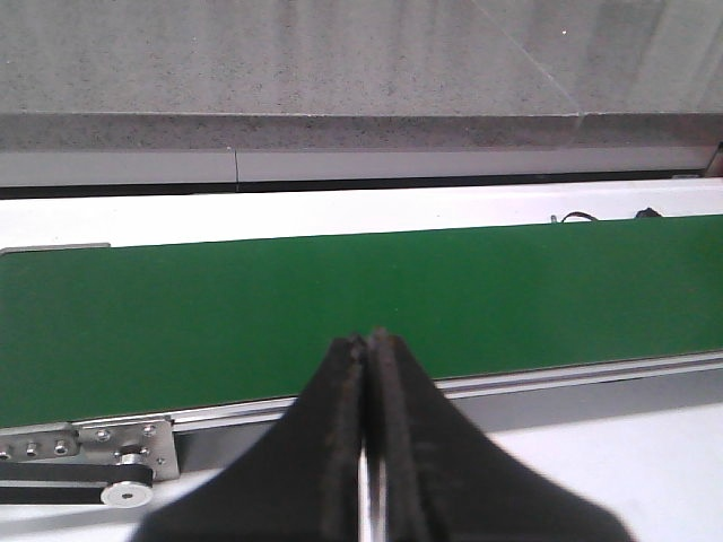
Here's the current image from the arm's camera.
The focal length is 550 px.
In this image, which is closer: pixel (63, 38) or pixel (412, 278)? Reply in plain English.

Pixel (412, 278) is closest.

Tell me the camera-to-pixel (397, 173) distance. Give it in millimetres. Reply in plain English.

Estimated at 635mm.

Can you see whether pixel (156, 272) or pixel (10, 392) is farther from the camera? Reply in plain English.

I'd go with pixel (156, 272).

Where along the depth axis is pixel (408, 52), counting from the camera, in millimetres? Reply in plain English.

It's 699mm away.

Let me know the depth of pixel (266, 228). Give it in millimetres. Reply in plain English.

562mm, roughly.

